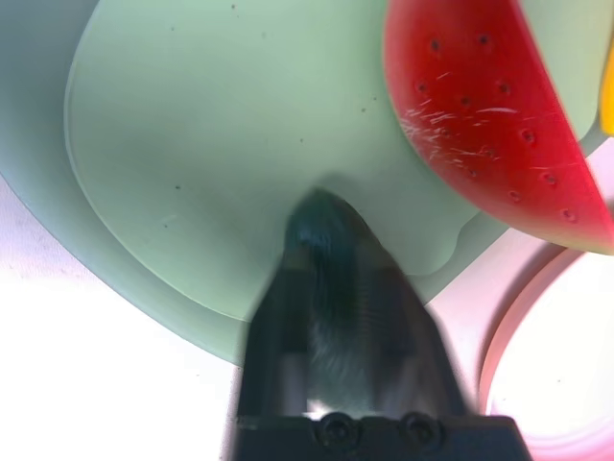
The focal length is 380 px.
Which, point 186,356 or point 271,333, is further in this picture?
point 186,356

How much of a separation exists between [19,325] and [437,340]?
17.5 centimetres

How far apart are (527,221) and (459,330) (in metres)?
0.089

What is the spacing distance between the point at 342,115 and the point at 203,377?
0.471ft

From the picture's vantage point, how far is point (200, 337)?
0.183 m

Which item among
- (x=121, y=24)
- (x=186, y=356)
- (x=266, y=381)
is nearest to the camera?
(x=266, y=381)

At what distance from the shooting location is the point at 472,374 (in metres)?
0.227

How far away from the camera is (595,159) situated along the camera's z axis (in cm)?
20.1

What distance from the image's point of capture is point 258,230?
174mm

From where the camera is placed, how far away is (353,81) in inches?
6.39

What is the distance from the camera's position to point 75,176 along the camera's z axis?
0.153 meters

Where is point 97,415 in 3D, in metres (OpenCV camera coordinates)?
(-0.101, 0.091, 0.184)

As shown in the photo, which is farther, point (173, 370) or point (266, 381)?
point (173, 370)

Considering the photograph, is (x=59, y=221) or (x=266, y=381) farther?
(x=59, y=221)

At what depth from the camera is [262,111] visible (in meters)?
0.159

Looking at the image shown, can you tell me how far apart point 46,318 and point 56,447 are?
0.070 meters

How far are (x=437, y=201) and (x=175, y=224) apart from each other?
125mm

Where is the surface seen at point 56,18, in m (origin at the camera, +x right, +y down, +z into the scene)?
(-0.090, -0.078, 0.137)

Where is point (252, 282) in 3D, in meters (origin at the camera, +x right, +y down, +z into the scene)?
(-0.023, 0.025, 0.180)

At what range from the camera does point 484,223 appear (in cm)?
19.6

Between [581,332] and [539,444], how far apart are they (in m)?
0.081

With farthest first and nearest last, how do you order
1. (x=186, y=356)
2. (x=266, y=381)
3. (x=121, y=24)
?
(x=186, y=356) → (x=121, y=24) → (x=266, y=381)

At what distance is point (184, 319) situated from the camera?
0.588 feet
